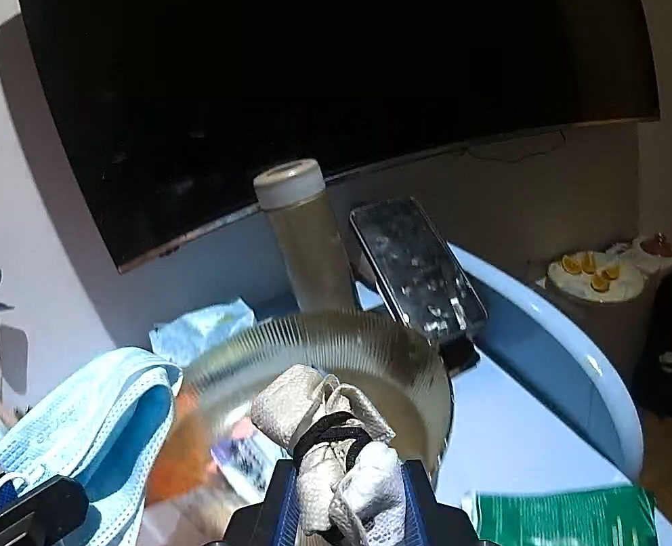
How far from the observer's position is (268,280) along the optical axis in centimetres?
61.3

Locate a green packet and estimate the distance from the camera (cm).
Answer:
[570,530], 19.4 cm

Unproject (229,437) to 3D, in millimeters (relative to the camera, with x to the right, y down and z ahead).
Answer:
(-85, 128, 304)

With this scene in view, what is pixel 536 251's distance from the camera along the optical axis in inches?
29.91

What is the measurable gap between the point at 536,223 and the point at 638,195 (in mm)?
367

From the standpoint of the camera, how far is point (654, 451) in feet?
2.82

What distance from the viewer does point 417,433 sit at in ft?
1.05

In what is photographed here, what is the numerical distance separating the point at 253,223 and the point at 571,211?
618 millimetres

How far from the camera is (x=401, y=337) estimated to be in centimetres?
35.2

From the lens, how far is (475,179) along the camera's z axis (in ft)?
2.15

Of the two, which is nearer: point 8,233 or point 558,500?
point 558,500

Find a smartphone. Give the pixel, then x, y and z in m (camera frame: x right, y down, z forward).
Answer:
[418,269], at (0.076, -0.005, 0.385)

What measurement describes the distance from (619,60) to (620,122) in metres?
0.12

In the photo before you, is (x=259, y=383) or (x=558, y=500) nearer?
(x=558, y=500)

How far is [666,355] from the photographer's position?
36.19 inches

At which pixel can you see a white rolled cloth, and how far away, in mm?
(333, 428), 108 mm

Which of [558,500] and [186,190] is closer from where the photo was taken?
[558,500]

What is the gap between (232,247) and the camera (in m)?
0.58

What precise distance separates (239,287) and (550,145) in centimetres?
59.8

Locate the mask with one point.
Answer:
(96, 421)

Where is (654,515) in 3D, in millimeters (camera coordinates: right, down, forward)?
(223, 151, 187)
